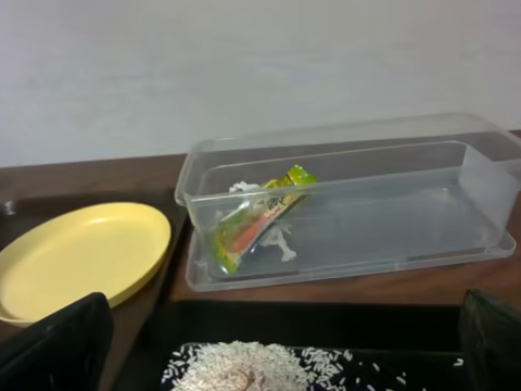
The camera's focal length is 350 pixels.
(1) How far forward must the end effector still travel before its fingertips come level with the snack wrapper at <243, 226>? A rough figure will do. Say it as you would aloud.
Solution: nine inches
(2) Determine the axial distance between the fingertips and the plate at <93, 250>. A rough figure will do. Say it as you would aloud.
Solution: ten inches
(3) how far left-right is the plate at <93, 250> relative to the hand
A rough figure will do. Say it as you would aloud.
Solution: left by eight inches
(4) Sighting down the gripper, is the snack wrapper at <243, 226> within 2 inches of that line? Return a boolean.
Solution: false
